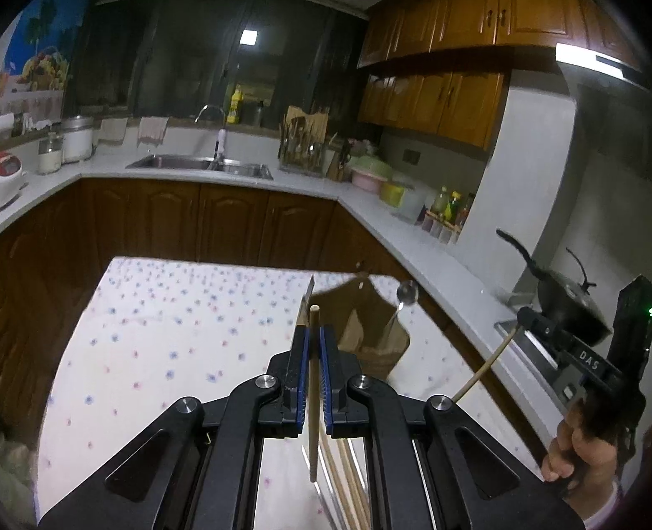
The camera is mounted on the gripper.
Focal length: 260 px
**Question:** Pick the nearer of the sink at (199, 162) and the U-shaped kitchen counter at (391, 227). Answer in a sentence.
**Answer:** The U-shaped kitchen counter is nearer the lens.

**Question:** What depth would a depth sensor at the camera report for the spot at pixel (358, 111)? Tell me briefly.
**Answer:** Depth: 179.1 cm.

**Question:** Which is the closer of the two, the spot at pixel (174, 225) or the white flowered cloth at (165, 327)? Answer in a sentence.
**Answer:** I'd say the white flowered cloth at (165, 327).

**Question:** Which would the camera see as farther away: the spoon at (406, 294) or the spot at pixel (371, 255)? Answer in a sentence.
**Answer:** The spot at pixel (371, 255) is deeper.

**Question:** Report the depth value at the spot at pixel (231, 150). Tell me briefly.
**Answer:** Somewhere near 150.3 cm.

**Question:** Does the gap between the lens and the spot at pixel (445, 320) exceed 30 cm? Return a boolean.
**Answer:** true

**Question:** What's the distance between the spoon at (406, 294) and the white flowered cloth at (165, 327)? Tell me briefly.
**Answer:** Somewhere around 39.7 cm.

